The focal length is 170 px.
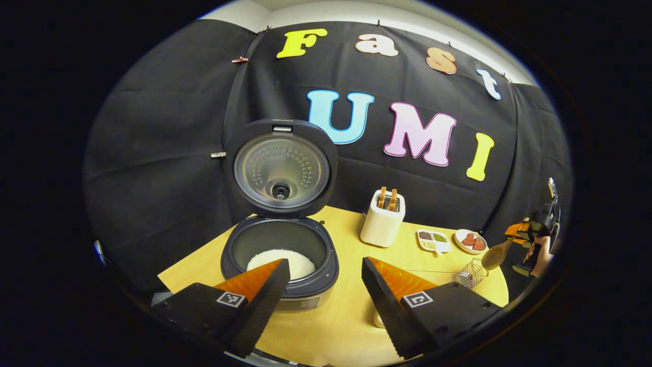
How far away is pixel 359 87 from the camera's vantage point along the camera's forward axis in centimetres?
66.0

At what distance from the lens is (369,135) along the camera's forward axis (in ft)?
2.356

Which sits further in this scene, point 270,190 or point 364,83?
point 364,83

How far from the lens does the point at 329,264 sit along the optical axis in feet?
0.893

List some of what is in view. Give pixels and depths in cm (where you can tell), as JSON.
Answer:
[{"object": "small wire basket", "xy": [471, 274]}, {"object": "white toaster", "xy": [382, 219], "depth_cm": 48.5}, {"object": "wooden spoon", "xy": [496, 254]}, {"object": "yellow table", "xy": [347, 316]}, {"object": "rice cooker", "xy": [279, 255]}]

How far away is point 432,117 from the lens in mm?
603

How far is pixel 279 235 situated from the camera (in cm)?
38.6

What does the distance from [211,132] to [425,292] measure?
1.036 metres

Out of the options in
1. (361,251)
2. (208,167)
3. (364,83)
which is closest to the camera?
(361,251)

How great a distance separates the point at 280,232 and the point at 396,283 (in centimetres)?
34.4

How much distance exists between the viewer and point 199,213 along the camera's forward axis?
73.2 cm

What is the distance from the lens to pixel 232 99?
74.2cm

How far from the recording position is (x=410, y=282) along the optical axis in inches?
3.23

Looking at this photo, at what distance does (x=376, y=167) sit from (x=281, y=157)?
0.539 m

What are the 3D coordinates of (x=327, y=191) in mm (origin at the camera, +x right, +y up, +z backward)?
(2, -22, -378)

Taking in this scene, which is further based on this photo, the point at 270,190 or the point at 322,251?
the point at 270,190

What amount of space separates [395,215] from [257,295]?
0.480 m

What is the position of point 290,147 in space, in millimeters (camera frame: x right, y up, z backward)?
(-69, 78, -301)
